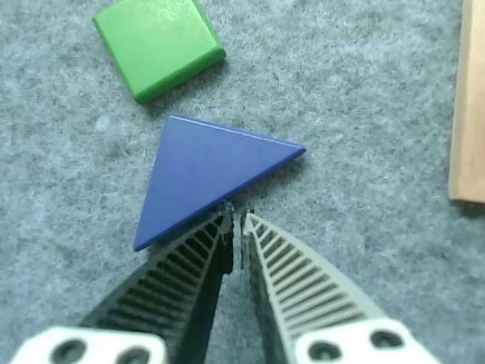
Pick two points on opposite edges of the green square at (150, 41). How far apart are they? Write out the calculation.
Actual span ≈ 3.4 cm
Opposite edges: (116, 61), (201, 12)
Apparent span = √((201 − 116)² + (61 − 12)²) = 98 px
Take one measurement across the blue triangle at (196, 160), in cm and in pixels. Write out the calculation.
Actual span ≈ 3.3 cm
Opposite edges: (170, 116), (220, 200)
Apparent span = √((220 − 170)² + (200 − 116)²) = 98 px
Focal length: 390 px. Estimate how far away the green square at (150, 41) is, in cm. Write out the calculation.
Distance from the camera = focal length × actual span ÷ apparent span = 390 × 3.4 ÷ 98 = 13.5 cm
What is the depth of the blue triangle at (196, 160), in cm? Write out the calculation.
Distance from the camera = focal length × actual span ÷ apparent span = 390 × 3.3 ÷ 98 = 13.1 cm
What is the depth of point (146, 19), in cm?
13.5
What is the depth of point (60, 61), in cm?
14.6
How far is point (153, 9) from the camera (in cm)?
13.5
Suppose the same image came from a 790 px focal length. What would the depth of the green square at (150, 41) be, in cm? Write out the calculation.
Distance from the camera = focal length × actual span ÷ apparent span = 790 × 3.4 ÷ 98 = 27.4 cm
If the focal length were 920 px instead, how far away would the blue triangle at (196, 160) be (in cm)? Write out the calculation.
Distance from the camera = focal length × actual span ÷ apparent span = 920 × 3.3 ÷ 98 = 31.0 cm
